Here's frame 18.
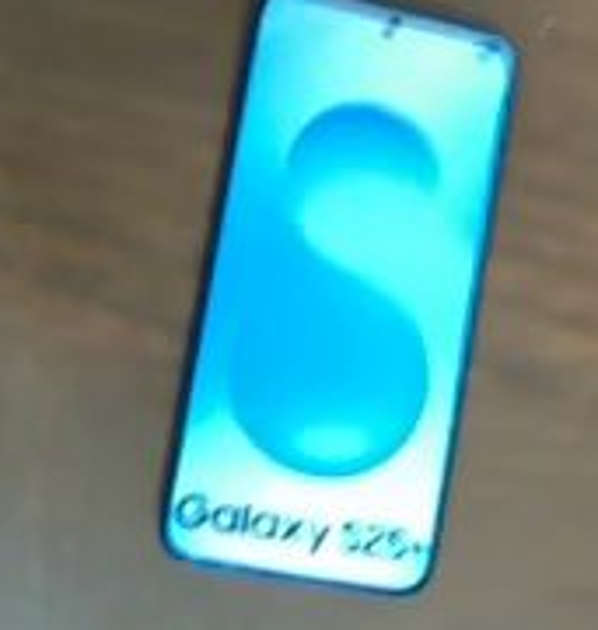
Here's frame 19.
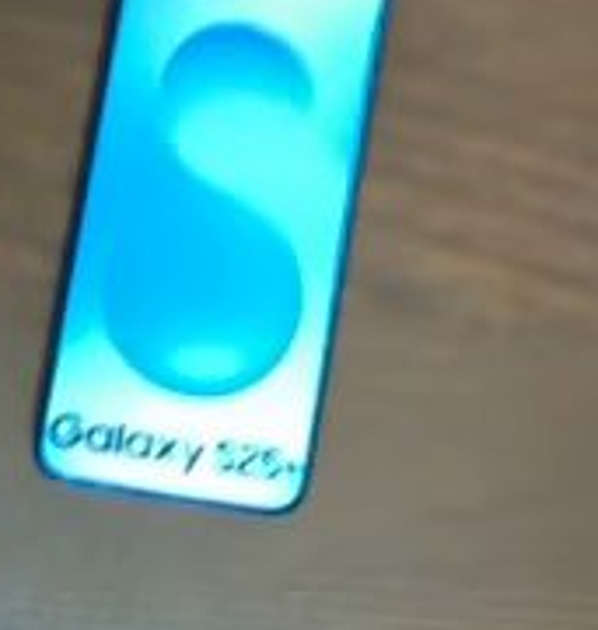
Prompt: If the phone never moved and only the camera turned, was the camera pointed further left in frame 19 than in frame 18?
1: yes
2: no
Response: 2

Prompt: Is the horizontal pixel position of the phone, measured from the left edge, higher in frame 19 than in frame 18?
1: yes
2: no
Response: 2

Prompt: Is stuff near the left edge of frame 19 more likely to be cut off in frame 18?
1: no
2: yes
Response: 1

